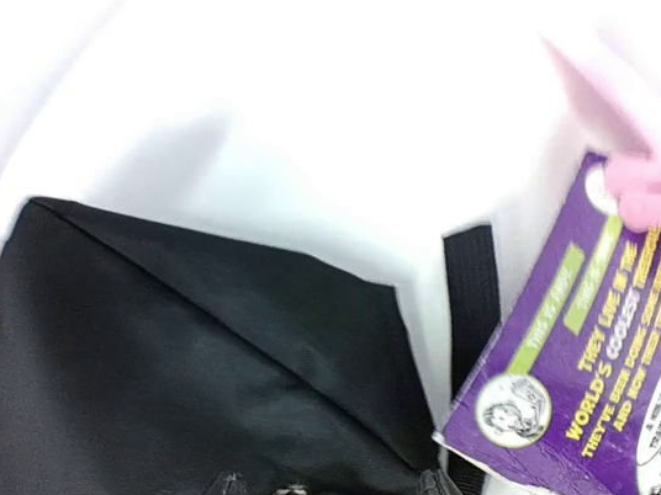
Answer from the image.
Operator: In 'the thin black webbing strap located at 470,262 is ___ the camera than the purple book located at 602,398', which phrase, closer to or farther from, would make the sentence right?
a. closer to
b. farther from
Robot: b
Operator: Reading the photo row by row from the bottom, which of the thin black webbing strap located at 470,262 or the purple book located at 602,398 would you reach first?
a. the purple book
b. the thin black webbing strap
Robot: a
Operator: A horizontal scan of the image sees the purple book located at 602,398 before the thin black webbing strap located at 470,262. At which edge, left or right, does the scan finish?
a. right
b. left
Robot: b
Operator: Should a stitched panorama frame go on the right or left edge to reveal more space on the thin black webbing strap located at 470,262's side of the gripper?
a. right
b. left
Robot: a
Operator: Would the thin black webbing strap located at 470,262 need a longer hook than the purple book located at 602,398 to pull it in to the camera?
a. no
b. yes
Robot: b
